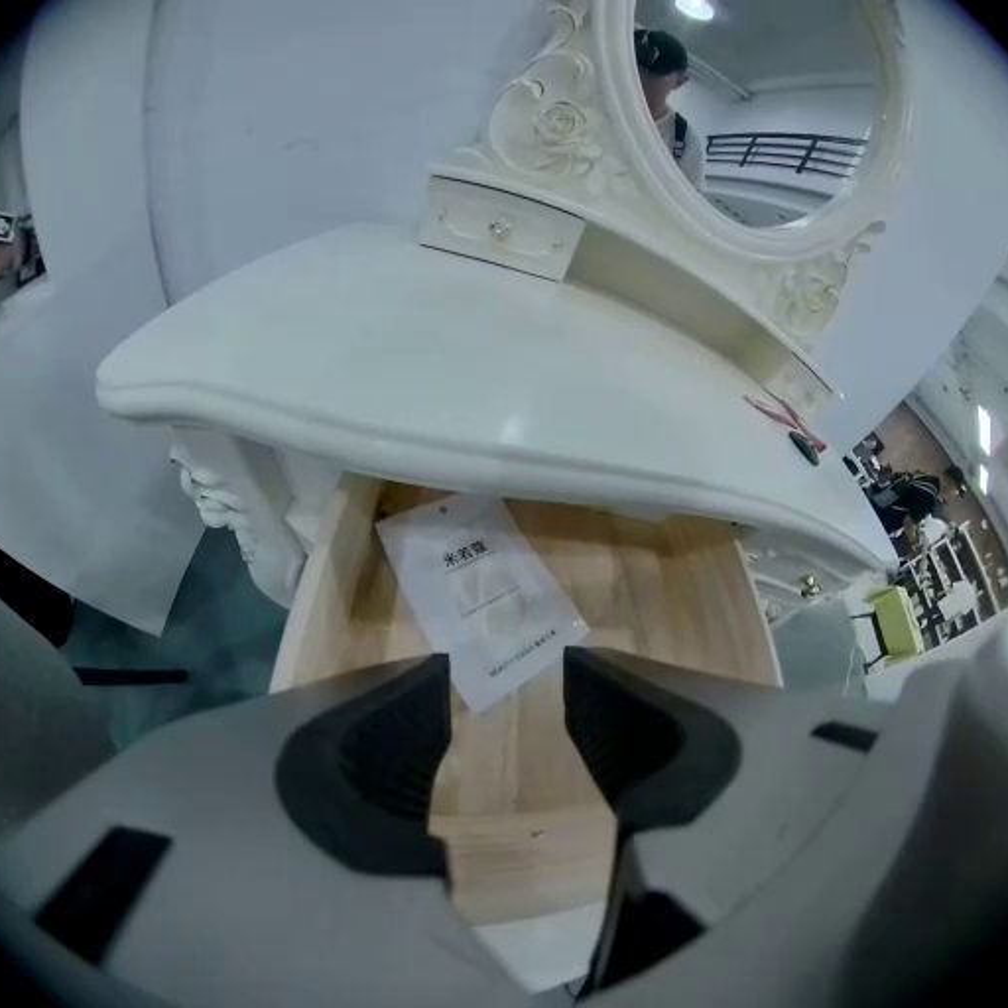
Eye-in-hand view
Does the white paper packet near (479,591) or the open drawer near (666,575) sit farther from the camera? It's the open drawer.
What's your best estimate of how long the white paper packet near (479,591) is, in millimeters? My estimate is 157 mm.
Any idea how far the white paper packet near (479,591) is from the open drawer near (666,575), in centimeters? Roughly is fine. Estimated: 19 cm.
